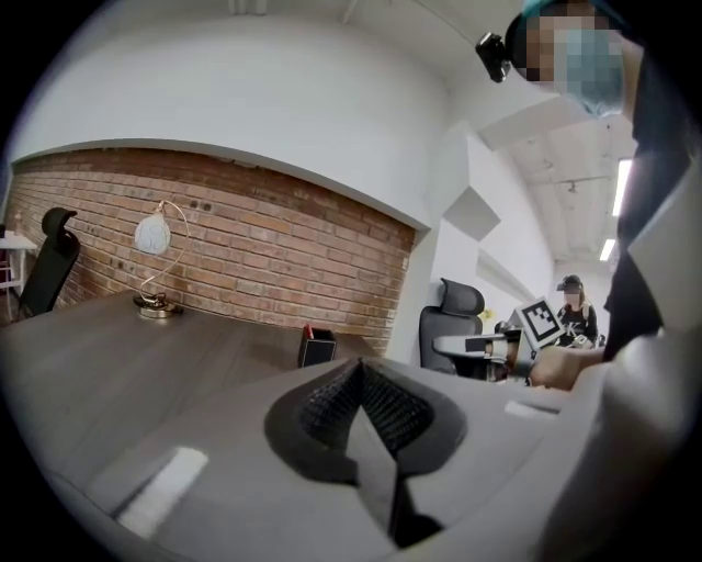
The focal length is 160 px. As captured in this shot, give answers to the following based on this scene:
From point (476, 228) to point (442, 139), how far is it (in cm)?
63.2

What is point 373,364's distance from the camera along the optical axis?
0.316 feet

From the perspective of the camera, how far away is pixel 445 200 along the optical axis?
75.4 centimetres

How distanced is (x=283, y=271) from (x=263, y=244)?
14.8 centimetres

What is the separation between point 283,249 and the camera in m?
0.689

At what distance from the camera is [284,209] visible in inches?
26.49

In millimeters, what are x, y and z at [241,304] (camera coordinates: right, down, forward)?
(-485, 110, 637)

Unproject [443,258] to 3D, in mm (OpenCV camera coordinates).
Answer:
(471, -109, 797)

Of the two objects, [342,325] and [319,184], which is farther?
[342,325]

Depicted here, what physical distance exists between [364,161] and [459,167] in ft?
1.680

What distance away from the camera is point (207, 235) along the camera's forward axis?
0.556 metres

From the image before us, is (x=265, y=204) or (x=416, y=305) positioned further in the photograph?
(x=416, y=305)

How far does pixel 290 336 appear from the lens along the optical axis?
0.640 meters

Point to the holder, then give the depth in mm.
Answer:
(317, 351), 421 mm

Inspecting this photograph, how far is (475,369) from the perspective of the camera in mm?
197

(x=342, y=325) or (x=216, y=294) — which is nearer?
(x=216, y=294)

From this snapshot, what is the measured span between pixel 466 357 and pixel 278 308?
2.334 ft

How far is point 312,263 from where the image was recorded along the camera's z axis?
2.439ft
